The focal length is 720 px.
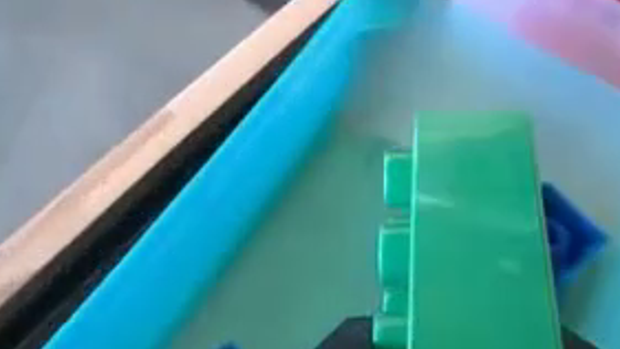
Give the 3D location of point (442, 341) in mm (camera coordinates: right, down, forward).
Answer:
(16, 20, 86)

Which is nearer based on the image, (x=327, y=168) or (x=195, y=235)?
(x=195, y=235)

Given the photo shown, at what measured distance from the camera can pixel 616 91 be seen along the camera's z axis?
232 millimetres

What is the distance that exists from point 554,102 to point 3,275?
0.629 feet

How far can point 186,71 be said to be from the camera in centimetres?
147.9

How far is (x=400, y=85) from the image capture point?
27.4 cm

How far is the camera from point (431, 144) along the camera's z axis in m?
0.113

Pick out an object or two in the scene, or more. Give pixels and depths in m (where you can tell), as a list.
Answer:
- teal bin (153, 336)
- green studded block (477, 270): 0.094 m

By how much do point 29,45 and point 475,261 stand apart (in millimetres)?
1501

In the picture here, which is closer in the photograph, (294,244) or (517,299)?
(517,299)

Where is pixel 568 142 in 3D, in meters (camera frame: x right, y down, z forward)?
(0.095, -0.012, 0.255)

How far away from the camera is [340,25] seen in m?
0.233

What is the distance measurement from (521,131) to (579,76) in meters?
0.138

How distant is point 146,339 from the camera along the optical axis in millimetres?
205

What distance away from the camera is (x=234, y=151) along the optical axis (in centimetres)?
19.6

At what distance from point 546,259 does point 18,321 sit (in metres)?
0.175

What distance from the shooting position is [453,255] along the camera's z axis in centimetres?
9.6
